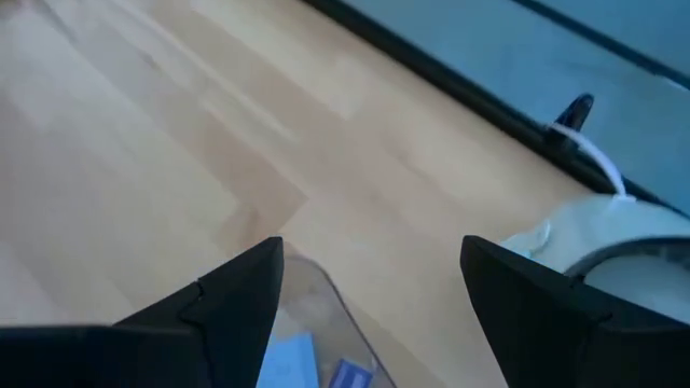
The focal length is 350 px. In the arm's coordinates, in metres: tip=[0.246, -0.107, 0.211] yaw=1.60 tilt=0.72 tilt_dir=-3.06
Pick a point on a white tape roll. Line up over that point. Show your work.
White tape roll: at (612, 238)
Where the gripper would land: (366, 300)
Gap right in the picture ≈ 0.126 m
Gap up in the picture ≈ 0.019 m
Picture right, in the arm's axes = (cos(yaw), sin(yaw)) = (cos(1.60), sin(1.60)) = (-0.029, 1.000)
Picture up, in the arm's axes = (-sin(yaw), cos(yaw)) = (-1.000, -0.029)
Move = gap right × picture right + gap up × picture up = 0.126 × (-0.029, 1.000) + 0.019 × (-1.000, -0.029) = (-0.023, 0.125) m
Goal = tip + move = (0.246, -0.107) + (-0.023, 0.125) = (0.223, 0.018) m
Length of the move = √((-0.023)² + 0.125²) = 0.127 m
Lined up before the move (within 0.02 m)? 0.127 ≥ 0.02, so no
